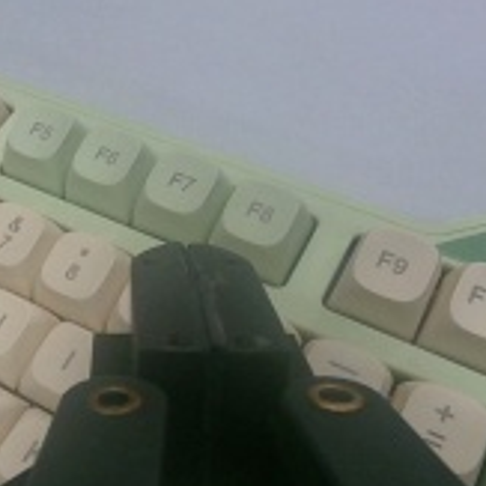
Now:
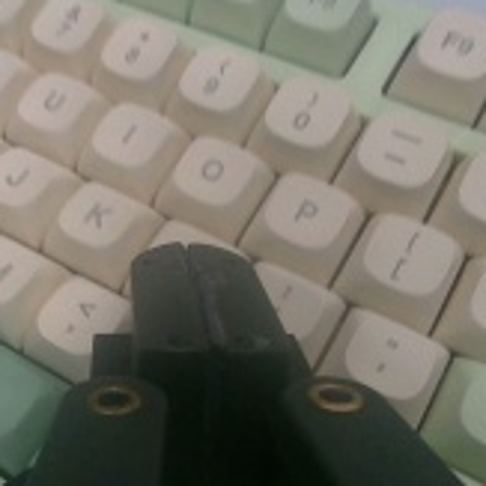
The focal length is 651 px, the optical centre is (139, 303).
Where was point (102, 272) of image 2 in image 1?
out of view
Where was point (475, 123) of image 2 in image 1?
[414, 339]
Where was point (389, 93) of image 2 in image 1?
[329, 304]
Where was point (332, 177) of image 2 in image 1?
hidden
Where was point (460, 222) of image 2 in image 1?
hidden
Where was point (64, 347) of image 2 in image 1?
out of view
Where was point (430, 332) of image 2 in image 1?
out of view
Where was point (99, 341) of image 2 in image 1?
on the gripper
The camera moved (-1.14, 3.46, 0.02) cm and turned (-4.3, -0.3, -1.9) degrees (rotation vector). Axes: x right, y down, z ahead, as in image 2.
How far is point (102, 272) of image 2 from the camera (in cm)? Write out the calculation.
In image 1: out of view, so can't triangulate
Depth ≈ 11.9 cm
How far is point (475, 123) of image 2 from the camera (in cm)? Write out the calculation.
In image 1: (414, 339)
Lens distortion: small
With the camera's turn undone = (414, 339) rotated by (4.3, 0.3, 1.9) degrees = (417, 299)
Parallax in y = 299 - 123 = 176 px
Pixels from centre = 299 - 303 = -4 px
Depth = (focal length · move down - pixels from centre · move ahead) / parallax = (651 · 3.46 - (-4) · 0.02) / 176 = (2252.46 - (-0.08)) / 176 = 2252.54 / 176 = 12.8 cm
